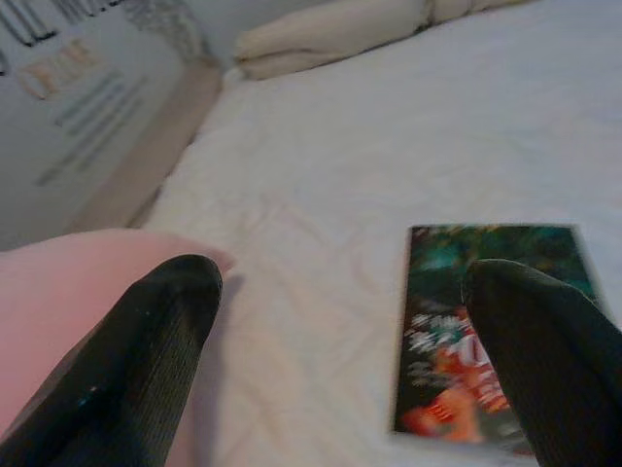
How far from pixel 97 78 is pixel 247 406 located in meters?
0.61

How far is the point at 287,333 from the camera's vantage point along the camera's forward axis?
36.0 cm

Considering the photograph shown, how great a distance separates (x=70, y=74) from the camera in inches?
23.76

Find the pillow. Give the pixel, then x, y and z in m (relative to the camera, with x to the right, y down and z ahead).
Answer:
(68, 293), at (-0.162, 0.039, 0.260)

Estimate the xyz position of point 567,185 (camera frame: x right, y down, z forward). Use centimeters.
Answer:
(26.8, -5.1, 41.7)

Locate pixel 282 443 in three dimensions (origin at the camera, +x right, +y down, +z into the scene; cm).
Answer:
(-2.3, 15.0, 28.5)

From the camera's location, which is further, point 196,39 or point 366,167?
point 196,39

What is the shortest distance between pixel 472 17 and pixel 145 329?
3.486ft

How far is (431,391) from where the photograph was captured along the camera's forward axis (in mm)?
277

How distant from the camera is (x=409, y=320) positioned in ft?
1.07

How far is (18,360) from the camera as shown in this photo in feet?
0.71

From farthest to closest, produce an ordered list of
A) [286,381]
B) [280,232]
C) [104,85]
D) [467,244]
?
1. [104,85]
2. [280,232]
3. [467,244]
4. [286,381]

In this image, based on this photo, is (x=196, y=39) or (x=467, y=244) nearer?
(x=467, y=244)

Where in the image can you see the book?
[466,341]

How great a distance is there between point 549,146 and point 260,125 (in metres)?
0.50

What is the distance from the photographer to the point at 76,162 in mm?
564

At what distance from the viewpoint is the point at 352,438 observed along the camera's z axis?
0.27 meters

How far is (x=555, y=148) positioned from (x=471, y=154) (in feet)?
0.31

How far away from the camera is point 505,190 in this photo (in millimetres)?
437
